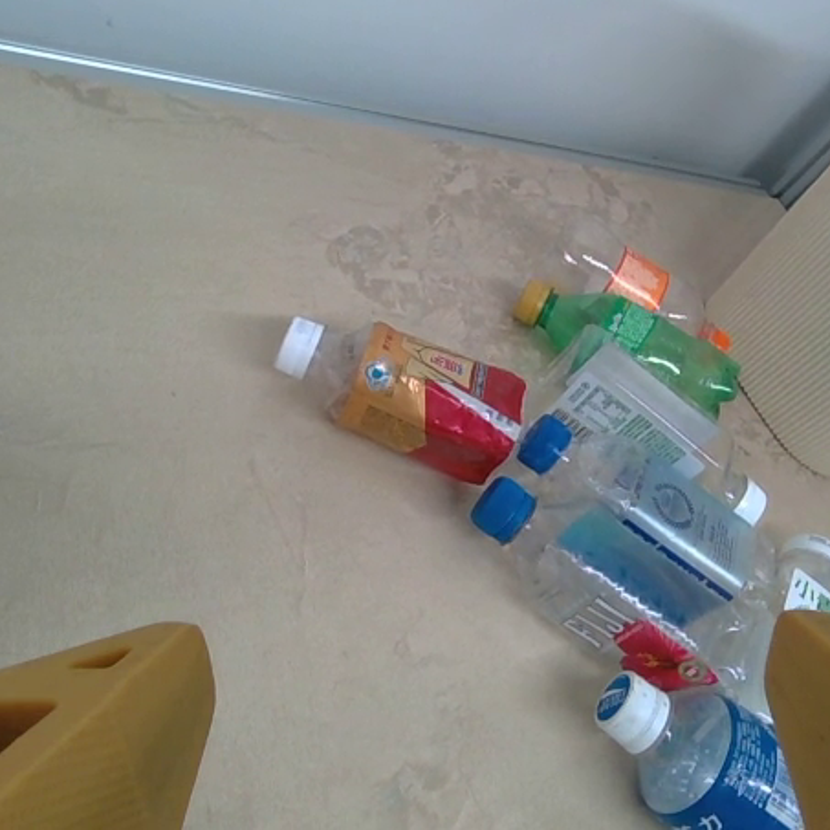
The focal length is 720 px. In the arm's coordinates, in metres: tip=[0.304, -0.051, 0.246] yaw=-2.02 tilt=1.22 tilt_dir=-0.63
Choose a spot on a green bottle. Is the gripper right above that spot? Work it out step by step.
Green bottle: pixel (693, 367)
Spot straight below the gripper: below the image
Error right in the image ≈ 0.245 m
Error up in the image ≈ 0.296 m
Image right, in the arm's axes = (cos(yaw), sin(yaw)) = (cos(-2.02), sin(-2.02)) = (-0.434, -0.901)
Image up, in the arm's axes = (-sin(yaw), cos(yaw)) = (0.901, -0.434)
Move = error right * image right + error up * image up = 0.245 * (-0.434, -0.901) + 0.296 * (0.901, -0.434) = (0.160, -0.349) m
New position = tip + move = (0.304, -0.051) + (0.160, -0.349) = (0.464, -0.400) m
Length of the move = sqrt(0.160^2 + (-0.349)^2) = 0.384 m
Lined up (within 0.02 m)? 0.384 >= 0.02, so no
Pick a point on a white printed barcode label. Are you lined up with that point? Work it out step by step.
White printed barcode label: pixel (807, 592)
Spot straight below the gripper: below the image
Error right in the image ≈ 0.314 m
Error up in the image ≈ 0.156 m
Image right, in the arm's axes = (cos(yaw), sin(yaw)) = (cos(-2.02), sin(-2.02)) = (-0.434, -0.901)
Image up, in the arm's axes = (-sin(yaw), cos(yaw)) = (0.901, -0.434)
Move = error right * image right + error up * image up = 0.314 * (-0.434, -0.901) + 0.156 * (0.901, -0.434) = (0.004, -0.351) m
New position = tip + move = (0.304, -0.051) + (0.004, -0.351) = (0.308, -0.402) m
Length of the move = sqrt(0.004^2 + (-0.351)^2) = 0.351 m
Lined up (within 0.02 m)? 0.351 >= 0.02, so no
